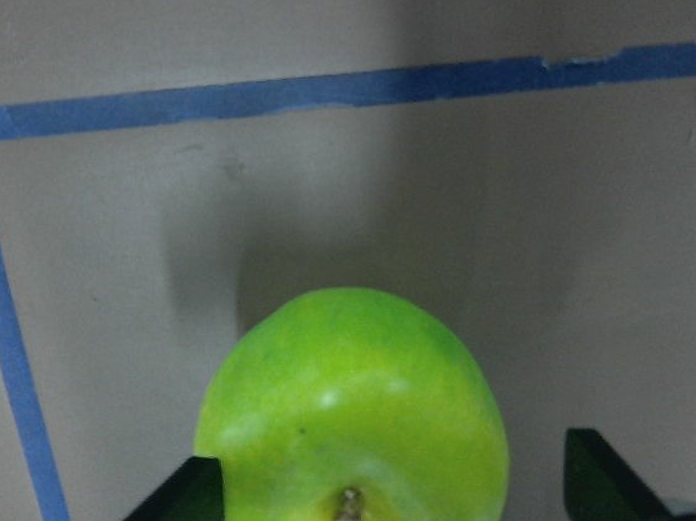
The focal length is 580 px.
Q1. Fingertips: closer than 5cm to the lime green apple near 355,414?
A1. Yes

